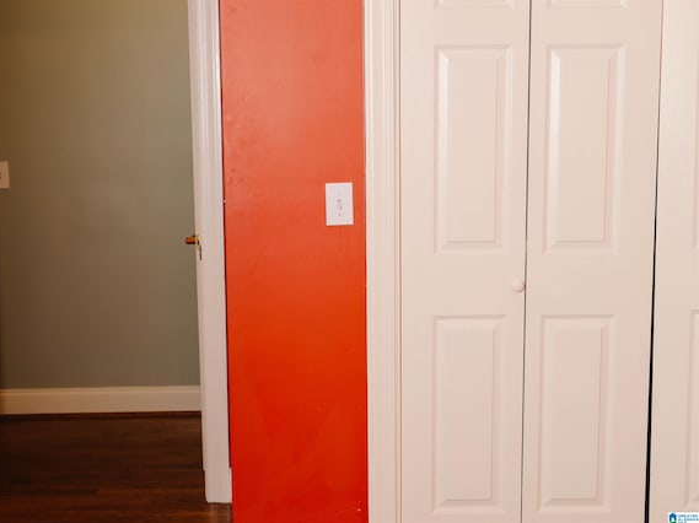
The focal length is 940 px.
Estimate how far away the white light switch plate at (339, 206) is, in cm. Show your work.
Edges: (338, 182), (340, 226)
Actual span ≈ 12.2 cm
Apparent span = √((340 - 338)² + (226 - 182)²) = 44 px
Depth = focal length × actual span / apparent span = 940 × 12.2 / 44 = 260.6 cm
